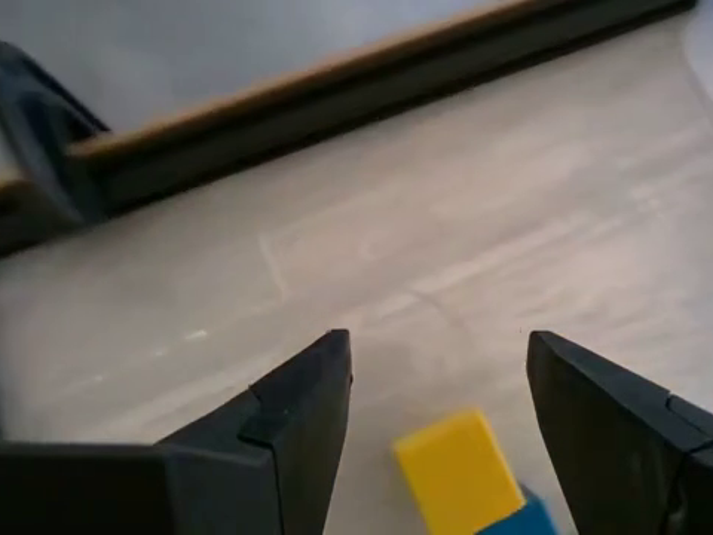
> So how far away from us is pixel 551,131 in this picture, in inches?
Depth: 7.8 in.
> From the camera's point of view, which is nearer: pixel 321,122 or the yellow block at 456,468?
the yellow block at 456,468
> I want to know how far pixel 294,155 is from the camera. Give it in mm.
199 mm from the camera.
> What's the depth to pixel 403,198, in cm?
Somewhere near 19.4 cm.
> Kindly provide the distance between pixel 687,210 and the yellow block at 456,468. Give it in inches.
Around 5.6 in, point to point.
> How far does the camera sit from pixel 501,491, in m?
I'd say 0.140 m.
